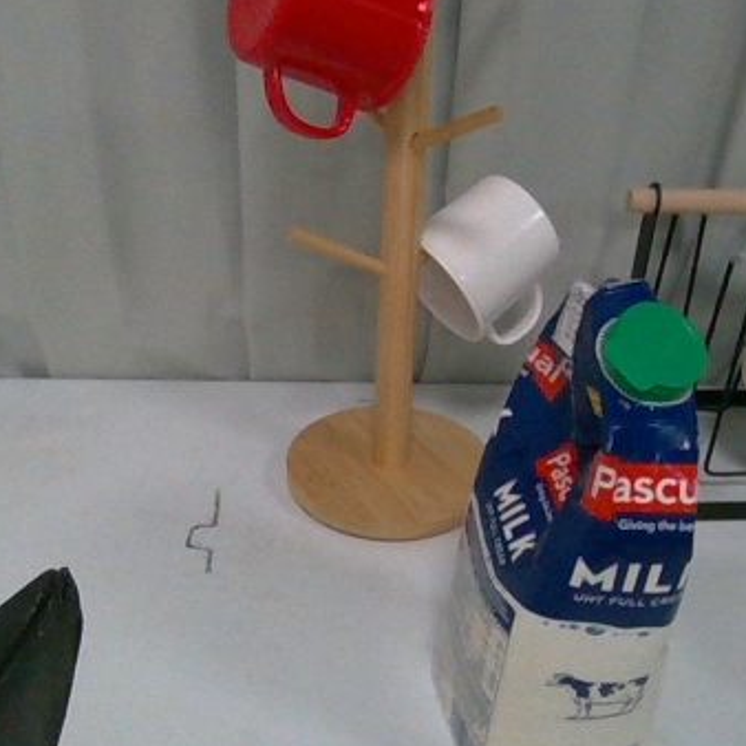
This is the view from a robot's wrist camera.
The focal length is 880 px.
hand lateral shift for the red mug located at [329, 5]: Left by 15 mm.
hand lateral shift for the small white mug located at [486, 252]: Right by 68 mm.
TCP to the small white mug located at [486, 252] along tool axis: 372 mm.
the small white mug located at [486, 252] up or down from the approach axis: Down.
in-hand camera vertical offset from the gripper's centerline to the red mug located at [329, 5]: Up by 26 mm.
